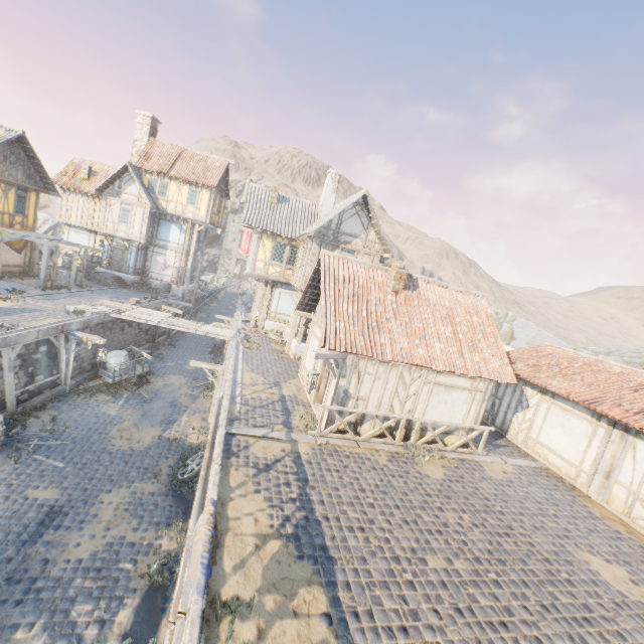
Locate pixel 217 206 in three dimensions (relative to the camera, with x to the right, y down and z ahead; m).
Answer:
(-9.48, -10.48, 29.30)

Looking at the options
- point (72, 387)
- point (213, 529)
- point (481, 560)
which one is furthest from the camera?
point (72, 387)

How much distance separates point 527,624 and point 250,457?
654 cm

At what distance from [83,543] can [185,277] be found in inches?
1005

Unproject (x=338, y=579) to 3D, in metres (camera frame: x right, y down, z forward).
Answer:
(0.30, 4.59, 5.75)

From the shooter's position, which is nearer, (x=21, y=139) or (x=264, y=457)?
(x=264, y=457)

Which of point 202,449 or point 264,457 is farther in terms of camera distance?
point 202,449

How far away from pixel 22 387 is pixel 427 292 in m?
17.0

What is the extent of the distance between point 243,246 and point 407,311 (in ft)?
181

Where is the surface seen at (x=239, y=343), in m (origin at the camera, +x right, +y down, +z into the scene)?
(-4.85, 1.28, 19.05)

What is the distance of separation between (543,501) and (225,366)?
41.2 feet

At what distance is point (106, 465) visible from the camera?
453 inches

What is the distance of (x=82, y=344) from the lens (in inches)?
593

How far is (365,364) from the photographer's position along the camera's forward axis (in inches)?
417

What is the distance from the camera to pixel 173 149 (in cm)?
2830

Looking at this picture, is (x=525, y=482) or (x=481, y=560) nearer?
(x=481, y=560)

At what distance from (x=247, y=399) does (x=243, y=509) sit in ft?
17.7

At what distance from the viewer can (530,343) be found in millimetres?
30578

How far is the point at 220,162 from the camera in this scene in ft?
94.5

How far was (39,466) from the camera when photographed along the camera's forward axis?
10.7 meters

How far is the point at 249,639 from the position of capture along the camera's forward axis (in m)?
4.34

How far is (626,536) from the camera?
931 centimetres

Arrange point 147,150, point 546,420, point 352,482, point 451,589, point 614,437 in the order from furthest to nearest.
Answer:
point 147,150 > point 546,420 > point 614,437 > point 352,482 > point 451,589
